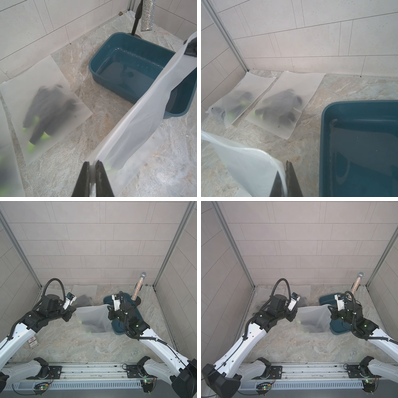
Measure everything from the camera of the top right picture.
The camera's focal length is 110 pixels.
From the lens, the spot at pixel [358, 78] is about 19.8 inches away.
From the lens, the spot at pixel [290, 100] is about 19.3 inches away.
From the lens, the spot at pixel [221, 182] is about 13.0 inches away.
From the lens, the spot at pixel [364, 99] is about 17.1 inches away.
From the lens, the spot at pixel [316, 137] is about 14.8 inches away.
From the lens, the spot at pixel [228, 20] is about 23.3 inches away.
